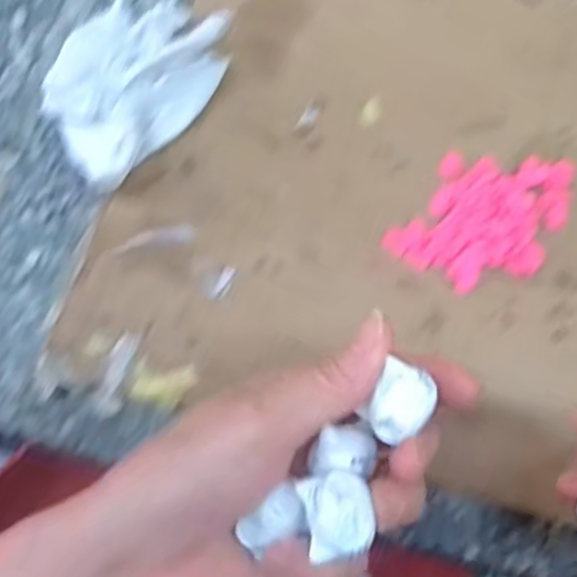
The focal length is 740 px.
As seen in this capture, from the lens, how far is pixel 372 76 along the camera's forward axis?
0.358 metres

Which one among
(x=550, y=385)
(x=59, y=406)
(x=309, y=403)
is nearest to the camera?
(x=309, y=403)

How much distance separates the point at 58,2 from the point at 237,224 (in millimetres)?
164

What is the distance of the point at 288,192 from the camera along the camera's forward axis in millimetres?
349

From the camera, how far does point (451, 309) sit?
331 mm

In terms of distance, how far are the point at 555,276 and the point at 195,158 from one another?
177 mm

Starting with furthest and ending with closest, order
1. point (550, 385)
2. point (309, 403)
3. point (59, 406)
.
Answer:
1. point (59, 406)
2. point (550, 385)
3. point (309, 403)

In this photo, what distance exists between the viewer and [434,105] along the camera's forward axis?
35.1 centimetres

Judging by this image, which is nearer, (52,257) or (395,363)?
(395,363)

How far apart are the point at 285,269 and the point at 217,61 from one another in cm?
10.6

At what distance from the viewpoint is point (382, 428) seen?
250 mm

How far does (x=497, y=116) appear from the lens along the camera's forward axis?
0.347 metres

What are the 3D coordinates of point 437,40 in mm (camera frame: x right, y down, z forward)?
(75, -126, 359)

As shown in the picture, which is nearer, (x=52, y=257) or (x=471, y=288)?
(x=471, y=288)

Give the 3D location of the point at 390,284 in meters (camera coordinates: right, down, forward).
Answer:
(0.047, -0.002, 0.334)

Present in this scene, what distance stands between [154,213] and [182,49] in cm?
7.8

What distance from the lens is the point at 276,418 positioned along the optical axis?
0.243m

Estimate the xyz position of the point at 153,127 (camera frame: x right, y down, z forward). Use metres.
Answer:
(-0.062, -0.075, 0.349)

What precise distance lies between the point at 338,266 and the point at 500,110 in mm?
112

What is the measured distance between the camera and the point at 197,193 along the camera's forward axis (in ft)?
1.153

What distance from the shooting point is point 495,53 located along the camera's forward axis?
0.355 meters

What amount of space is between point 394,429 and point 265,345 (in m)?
0.104
